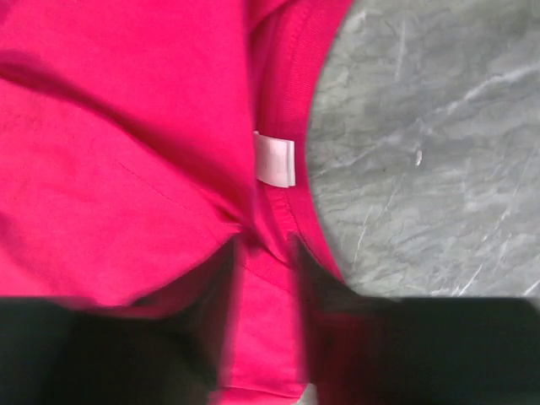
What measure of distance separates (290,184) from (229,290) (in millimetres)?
80

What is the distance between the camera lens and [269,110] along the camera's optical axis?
0.582 feet

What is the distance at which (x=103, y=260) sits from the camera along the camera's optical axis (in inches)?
8.30

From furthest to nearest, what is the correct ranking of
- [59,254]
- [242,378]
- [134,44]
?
[242,378] > [59,254] > [134,44]

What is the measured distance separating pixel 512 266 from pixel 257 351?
0.193 meters

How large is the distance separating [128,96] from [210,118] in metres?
0.042

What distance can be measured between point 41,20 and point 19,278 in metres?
0.158

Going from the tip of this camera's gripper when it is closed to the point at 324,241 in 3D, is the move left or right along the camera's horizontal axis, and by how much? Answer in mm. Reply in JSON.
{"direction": "right", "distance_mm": 36}

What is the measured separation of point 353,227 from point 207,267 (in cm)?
13.3

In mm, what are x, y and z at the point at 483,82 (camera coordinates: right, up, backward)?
(114, 65, -180)

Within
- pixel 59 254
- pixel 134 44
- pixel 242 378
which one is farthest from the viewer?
pixel 242 378

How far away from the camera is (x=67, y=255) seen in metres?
0.208

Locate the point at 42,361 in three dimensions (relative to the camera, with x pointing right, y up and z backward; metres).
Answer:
(-0.022, -0.015, -0.031)

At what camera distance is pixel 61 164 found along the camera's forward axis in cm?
18.1

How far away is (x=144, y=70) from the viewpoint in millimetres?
162

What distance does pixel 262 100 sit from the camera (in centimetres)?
17.5

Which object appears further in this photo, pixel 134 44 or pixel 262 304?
pixel 262 304

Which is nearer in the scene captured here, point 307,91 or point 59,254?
point 307,91

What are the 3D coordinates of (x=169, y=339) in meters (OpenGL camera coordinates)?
(-0.017, -0.022, -0.053)

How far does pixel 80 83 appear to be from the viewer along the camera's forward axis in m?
0.159

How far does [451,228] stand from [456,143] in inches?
2.28

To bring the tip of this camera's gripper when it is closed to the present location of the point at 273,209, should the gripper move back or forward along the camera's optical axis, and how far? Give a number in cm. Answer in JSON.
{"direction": "forward", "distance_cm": 5.3}

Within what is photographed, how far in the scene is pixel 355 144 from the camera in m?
0.192

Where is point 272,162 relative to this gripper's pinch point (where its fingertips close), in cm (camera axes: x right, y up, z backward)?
(0.3, 3.9, -2.9)

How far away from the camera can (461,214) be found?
0.214 m

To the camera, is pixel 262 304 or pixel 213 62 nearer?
pixel 213 62

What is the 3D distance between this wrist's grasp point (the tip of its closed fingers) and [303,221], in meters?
0.061
